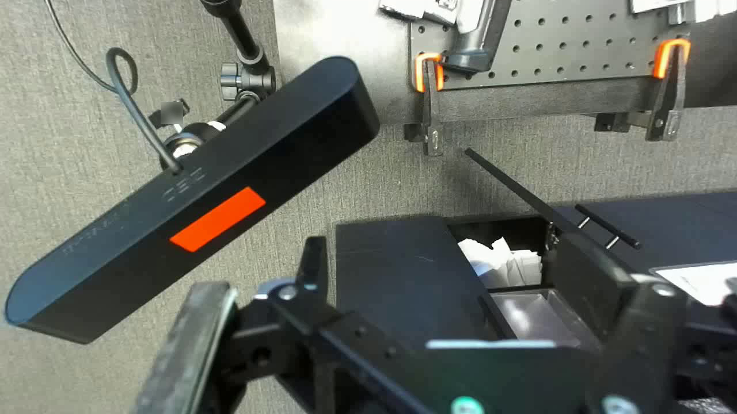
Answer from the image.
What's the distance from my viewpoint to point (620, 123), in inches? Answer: around 22.0 in
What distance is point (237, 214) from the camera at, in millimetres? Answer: around 184 mm
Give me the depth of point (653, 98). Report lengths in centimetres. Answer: around 51.2 cm
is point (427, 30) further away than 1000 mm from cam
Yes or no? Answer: no
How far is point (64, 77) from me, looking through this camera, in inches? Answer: around 46.1 in
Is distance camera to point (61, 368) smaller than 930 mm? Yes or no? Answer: no
